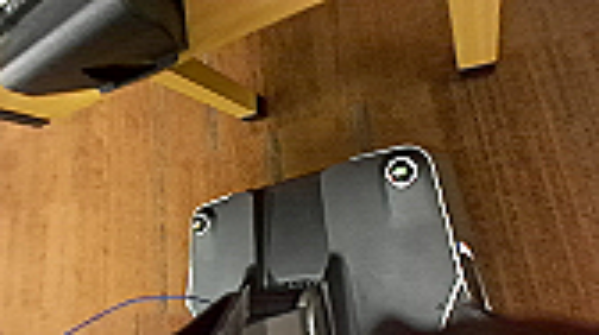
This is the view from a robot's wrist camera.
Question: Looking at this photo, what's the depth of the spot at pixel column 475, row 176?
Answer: 30.4 inches.

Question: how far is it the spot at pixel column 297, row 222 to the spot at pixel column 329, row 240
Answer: 3.4 inches.

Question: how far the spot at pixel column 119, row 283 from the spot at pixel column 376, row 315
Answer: 56.9 inches.

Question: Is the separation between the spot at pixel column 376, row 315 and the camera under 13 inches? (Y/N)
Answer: N.

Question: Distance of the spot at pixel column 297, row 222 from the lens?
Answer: 27.1 inches.

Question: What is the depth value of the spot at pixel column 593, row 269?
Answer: 25.4 inches.

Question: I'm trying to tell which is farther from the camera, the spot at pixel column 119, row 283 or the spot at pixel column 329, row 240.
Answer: The spot at pixel column 119, row 283.

